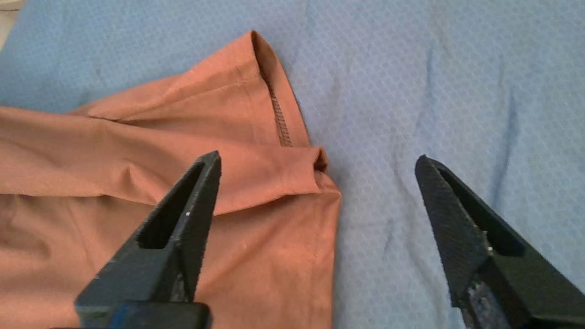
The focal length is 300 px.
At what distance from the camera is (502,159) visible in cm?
20.4

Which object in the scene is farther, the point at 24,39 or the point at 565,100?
the point at 24,39

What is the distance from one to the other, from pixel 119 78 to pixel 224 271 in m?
0.23

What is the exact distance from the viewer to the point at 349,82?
0.24 meters

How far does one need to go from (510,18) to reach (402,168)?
138 mm

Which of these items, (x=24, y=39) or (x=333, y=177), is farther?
(x=24, y=39)

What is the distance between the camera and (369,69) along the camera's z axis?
0.773 ft

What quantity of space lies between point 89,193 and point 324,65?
0.23 meters

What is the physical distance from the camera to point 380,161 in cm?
22.3

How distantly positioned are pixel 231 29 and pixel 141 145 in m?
0.13

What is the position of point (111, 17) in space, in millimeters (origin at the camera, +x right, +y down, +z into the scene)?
(-199, -162, 316)

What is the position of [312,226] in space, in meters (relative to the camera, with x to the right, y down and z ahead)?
(0.013, 0.045, 0.217)

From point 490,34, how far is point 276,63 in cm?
16.5

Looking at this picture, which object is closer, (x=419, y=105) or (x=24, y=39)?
(x=419, y=105)

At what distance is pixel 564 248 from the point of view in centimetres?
18.6

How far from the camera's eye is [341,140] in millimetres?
232

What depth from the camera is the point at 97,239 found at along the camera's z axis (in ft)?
0.83

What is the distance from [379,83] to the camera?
232mm

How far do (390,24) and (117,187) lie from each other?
266 millimetres

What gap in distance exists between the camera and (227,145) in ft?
0.79

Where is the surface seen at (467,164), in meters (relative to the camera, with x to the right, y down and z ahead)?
(0.124, -0.001, 0.209)
